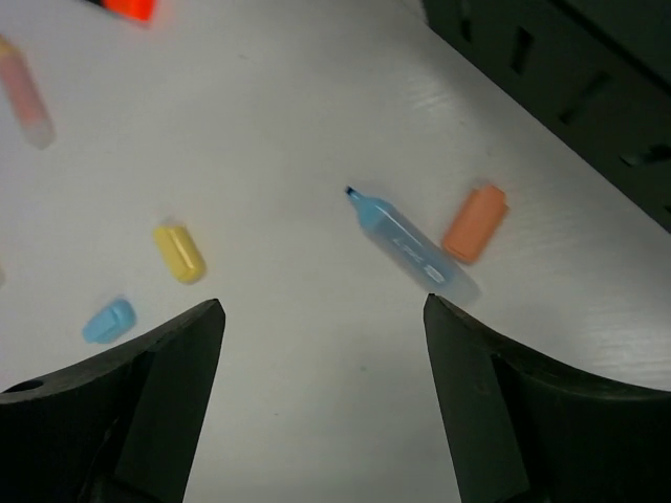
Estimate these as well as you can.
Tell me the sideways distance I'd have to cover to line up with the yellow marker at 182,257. 10.7 centimeters left
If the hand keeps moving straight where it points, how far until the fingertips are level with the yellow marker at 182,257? Approximately 11.1 centimeters
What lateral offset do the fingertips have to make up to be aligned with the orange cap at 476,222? 8.4 centimeters right
